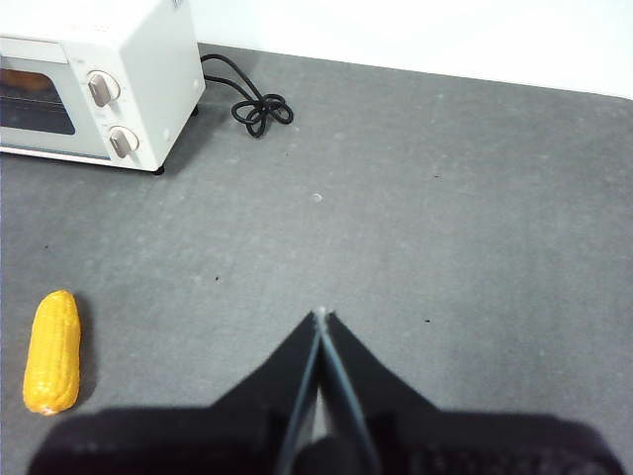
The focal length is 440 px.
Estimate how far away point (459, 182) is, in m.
0.653
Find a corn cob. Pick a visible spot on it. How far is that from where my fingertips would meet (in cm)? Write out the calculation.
Where the fingertips would meet: pixel (323, 322), depth: about 13.4 cm
Corn cob: pixel (51, 373), depth: about 40.5 cm
Forward = object depth - fingertip depth = 40.5 - 13.4 = 27.1 cm
Right of the fingertips: about -24.6 cm
Down from the fingertips: about 9.9 cm
Total distance = sqrt(forward^2 + right^2 + down^2) = sqrt(27.1^2 + (-24.6)^2 + 9.9^2) = 37.9 cm
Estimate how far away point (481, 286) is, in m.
0.539
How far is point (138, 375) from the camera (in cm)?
45.0
